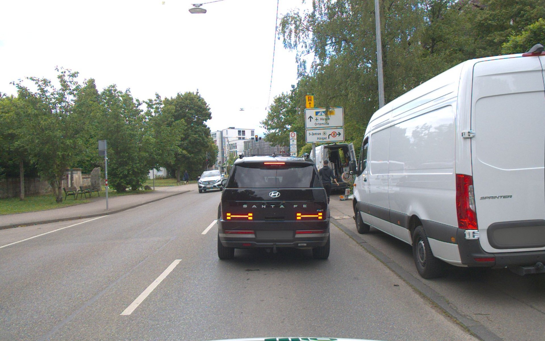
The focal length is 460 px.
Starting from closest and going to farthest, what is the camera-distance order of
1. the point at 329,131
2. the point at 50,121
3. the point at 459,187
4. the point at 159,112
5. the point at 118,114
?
the point at 459,187 → the point at 50,121 → the point at 329,131 → the point at 118,114 → the point at 159,112

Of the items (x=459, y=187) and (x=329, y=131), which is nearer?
(x=459, y=187)

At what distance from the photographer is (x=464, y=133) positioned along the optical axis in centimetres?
498

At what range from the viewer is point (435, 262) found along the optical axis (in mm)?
5908

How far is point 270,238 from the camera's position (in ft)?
23.2

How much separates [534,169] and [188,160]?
56.2 m

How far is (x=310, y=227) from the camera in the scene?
6.98 metres

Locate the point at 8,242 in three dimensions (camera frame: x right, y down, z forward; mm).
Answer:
(-6827, 1813, 11639)

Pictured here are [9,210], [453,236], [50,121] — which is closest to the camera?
[453,236]

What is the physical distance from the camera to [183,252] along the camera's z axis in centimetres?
843

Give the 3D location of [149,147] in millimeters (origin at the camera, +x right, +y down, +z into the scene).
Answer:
(-9194, -1409, 33047)

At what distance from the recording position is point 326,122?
23882 mm

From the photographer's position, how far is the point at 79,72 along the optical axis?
22.4 m

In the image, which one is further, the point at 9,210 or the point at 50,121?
the point at 50,121

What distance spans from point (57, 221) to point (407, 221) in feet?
45.4

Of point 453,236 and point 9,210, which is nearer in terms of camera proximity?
point 453,236

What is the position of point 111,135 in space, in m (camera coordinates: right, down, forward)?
(-11.66, -2.16, 32.37)

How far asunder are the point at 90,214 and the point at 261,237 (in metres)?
13.8

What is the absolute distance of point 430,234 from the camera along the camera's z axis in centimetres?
603

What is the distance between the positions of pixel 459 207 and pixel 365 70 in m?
19.1

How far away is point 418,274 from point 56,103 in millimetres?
20030

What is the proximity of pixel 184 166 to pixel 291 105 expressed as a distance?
53.4ft

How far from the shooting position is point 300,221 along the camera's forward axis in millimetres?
6976
